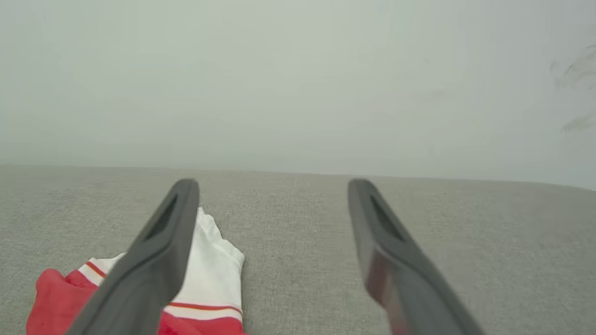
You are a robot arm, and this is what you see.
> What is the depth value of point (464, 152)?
roughly 63.2 cm
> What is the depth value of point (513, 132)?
roughly 61.0 cm
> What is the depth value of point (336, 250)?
roughly 35.3 cm
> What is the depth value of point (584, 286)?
roughly 32.5 cm
